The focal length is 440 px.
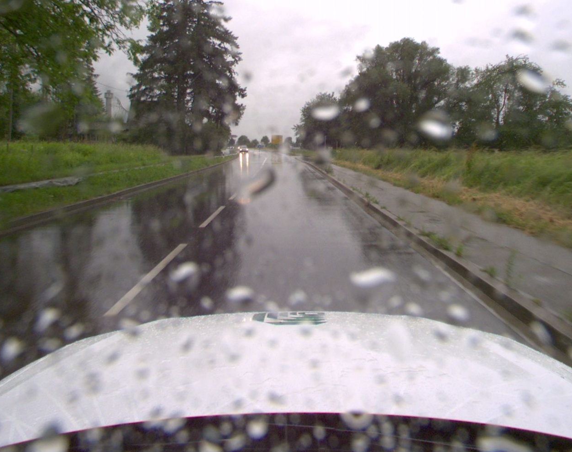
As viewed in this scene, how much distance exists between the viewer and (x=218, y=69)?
181 feet

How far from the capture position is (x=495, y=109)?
6610cm

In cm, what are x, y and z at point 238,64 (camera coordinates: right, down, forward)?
(-643, -2138, 5654)

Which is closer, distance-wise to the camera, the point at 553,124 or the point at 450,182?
the point at 450,182

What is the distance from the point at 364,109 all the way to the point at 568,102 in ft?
94.2

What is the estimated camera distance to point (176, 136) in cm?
5208

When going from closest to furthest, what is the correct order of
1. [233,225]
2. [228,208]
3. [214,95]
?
[233,225]
[228,208]
[214,95]

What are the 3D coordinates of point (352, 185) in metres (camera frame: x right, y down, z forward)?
(2.23, -1.41, 15.09)

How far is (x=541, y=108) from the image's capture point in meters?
63.2

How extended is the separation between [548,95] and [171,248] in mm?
71079

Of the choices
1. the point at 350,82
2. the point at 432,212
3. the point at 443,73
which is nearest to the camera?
the point at 432,212

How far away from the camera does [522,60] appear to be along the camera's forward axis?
63074 mm

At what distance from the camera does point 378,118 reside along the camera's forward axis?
66187 millimetres

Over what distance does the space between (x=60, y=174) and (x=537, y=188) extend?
17002 millimetres

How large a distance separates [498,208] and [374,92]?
6178 cm

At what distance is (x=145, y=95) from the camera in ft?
185

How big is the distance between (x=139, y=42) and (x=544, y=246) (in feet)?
35.4

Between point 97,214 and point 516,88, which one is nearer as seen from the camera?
point 97,214

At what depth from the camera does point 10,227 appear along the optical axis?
343 inches

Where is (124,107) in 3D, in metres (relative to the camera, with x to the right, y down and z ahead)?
(-23.22, -16.62, 61.21)

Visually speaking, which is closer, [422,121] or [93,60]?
[93,60]

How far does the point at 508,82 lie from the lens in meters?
63.6

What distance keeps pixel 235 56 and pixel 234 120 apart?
27.8 ft
